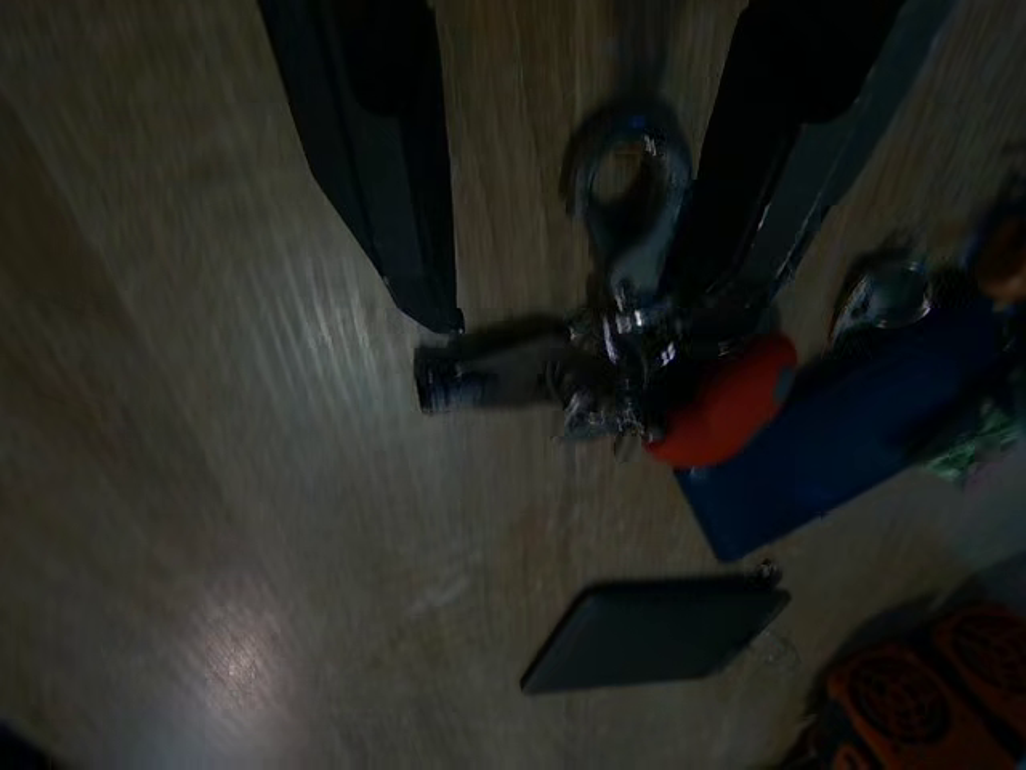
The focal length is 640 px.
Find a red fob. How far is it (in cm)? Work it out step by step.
Pixel: (730, 403)
Edge pixels: (671, 465), (793, 343)
Size in the image = sqrt((793 - 671)**2 + (465 - 343)**2) = 173 px
Physical size ~ 4.4 cm
Distance from the camera = focal length * physical size / size in the image = 640 * 4.4 / 173 = 16.3 cm
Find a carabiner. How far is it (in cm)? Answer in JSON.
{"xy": [634, 199], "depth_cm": 13.4}
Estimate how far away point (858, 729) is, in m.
0.340
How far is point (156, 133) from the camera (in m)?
0.099
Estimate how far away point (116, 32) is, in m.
0.090
